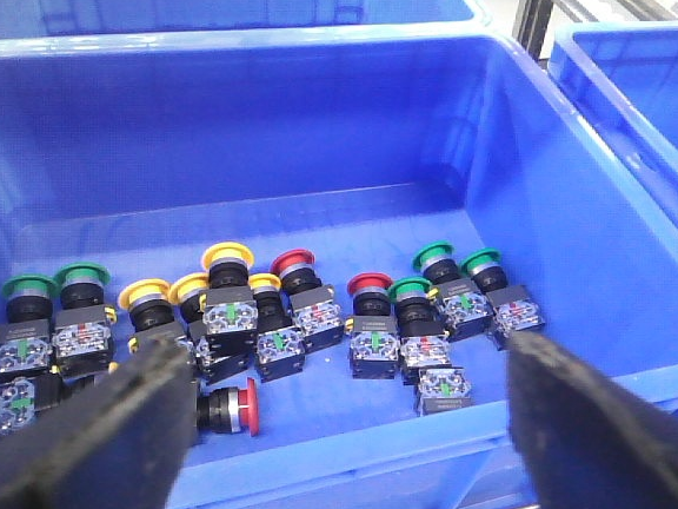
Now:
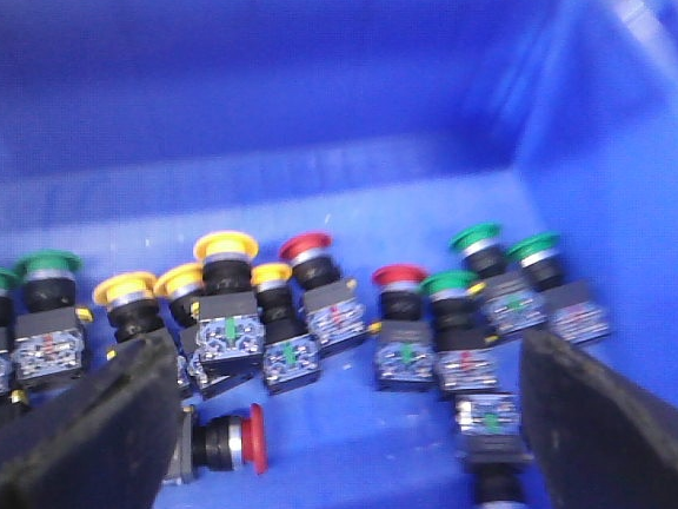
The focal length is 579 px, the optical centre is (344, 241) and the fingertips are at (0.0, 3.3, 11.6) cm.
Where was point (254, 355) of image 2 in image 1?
[250, 330]
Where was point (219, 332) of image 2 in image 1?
[222, 315]
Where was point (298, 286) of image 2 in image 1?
[286, 293]
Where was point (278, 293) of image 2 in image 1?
[269, 296]
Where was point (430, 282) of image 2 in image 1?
[395, 286]
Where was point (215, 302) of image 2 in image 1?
[219, 293]
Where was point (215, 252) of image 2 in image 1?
[219, 258]
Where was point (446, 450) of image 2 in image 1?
[411, 422]
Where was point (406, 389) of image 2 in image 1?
[377, 375]
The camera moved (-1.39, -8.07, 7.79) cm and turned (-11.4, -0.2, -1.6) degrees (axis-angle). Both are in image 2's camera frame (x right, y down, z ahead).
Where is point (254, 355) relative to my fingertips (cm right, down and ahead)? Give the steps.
Same point in image 1: (250, 330)
Lens distortion: small
With the camera's turn undone = (250, 330) rotated by (11.4, 0.2, 1.6) degrees = (252, 211)
Shift in y = 211 − 355 = -144 px
Pixels from centre = 211 − 241 = -30 px
Depth = (focal length × move down − pixels from centre × move ahead) ÷ shift = (579 × (-8.07) − (-30) × 7.79) ÷ (-144) = (-4672.53 − (-233.7)) ÷ (-144) = -4438.83 ÷ (-144) = 30.8 cm
Right of the camera = (x − centre x) × depth ÷ focal length = (254 − 344) × 30.8 ÷ 579 = -4.8 cm
Down from the camera = (y − centre y) × depth ÷ focal length = (355 − 241) × 30.8 ÷ 579 = 6.1 cm
Offset = (right, down, depth) − fingertips = (-4.8, 6.1, 30.8) − (0.0, 3.3, 11.6) = (-4.8, 2.8, 19.2) cm
If I closed now, would that point be between the fingertips? no
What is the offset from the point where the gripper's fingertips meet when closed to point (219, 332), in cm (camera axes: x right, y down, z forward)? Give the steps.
Same point in image 1: (222, 315)
Lens distortion: small
With the camera's turn undone = (222, 315) rotated by (11.4, 0.2, 1.6) degrees = (224, 196)
Shift in y = 196 − 332 = -136 px
Pixels from centre = 196 − 241 = -45 px
Depth = (focal length × move down − pixels from centre × move ahead) ÷ shift = (579 × (-8.07) − (-45) × 7.79) ÷ (-136) = (-4672.53 − (-350.55)) ÷ (-136) = -4321.98 ÷ (-136) = 31.8 cm
Right of the camera = (x − centre x) × depth ÷ focal length = (219 − 344) × 31.8 ÷ 579 = -6.9 cm
Down from the camera = (y − centre y) × depth ÷ focal length = (332 − 241) × 31.8 ÷ 579 = 5.0 cm
Offset = (right, down, depth) − fingertips = (-6.9, 5.0, 31.8) − (0.0, 3.3, 11.6) = (-6.9, 1.7, 20.2) cm
If I closed now, would that point be between the fingertips? no
